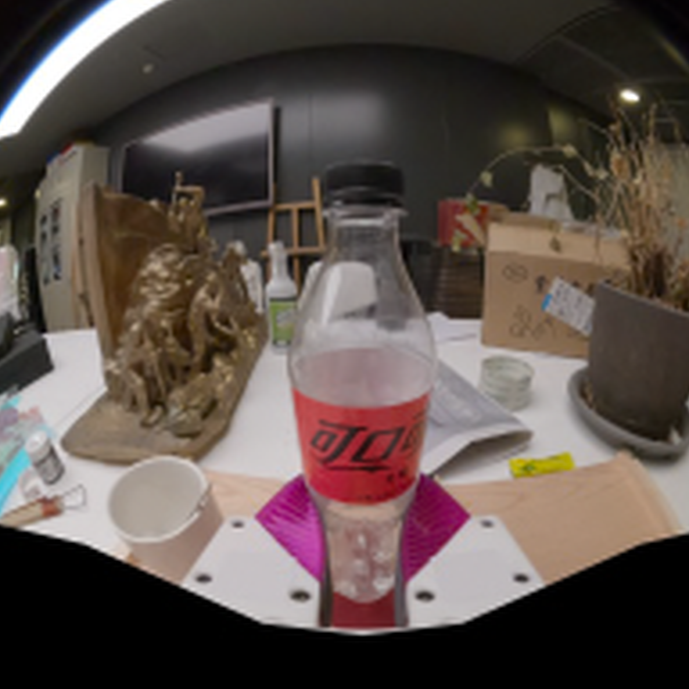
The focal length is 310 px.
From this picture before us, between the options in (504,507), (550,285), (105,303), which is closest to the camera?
(504,507)

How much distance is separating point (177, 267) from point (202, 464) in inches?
12.46

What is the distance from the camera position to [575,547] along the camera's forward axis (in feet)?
0.566

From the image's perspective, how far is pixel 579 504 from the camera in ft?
0.717

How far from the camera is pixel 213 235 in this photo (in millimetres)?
2170

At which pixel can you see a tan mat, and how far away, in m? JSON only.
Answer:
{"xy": [579, 514], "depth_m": 0.206}

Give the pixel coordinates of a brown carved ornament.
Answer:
[177, 339]

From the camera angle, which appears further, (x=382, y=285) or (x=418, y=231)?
(x=418, y=231)

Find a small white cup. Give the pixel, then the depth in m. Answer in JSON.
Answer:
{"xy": [156, 500], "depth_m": 0.205}

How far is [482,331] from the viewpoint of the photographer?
649 mm

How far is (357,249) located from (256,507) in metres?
0.277

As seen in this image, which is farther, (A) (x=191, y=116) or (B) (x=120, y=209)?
(A) (x=191, y=116)

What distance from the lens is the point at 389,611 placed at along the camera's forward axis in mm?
159

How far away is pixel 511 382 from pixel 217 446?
40.5 cm

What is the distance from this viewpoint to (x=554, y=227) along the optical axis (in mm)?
605

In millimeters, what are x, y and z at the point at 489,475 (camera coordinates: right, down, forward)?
(156, 142, 292)

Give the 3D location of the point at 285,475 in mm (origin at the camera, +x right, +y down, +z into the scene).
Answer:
(-67, 143, 319)

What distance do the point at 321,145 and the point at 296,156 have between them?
198 mm

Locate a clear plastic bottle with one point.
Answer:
(364, 400)

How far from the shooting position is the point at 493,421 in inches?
13.56

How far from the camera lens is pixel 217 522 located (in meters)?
0.182

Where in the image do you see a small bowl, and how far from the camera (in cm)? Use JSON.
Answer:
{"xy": [500, 382], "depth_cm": 39.7}
